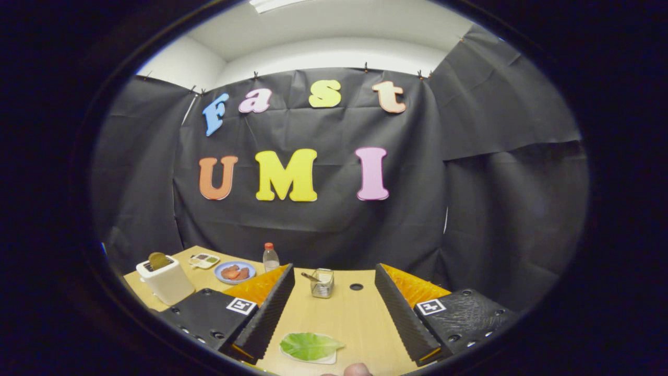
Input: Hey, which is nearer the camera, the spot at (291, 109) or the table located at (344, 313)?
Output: The table located at (344, 313)
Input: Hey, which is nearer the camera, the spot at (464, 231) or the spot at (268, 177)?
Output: The spot at (464, 231)
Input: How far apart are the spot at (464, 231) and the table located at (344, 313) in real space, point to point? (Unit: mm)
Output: ~656 mm
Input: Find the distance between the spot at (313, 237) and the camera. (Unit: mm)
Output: ~860 mm
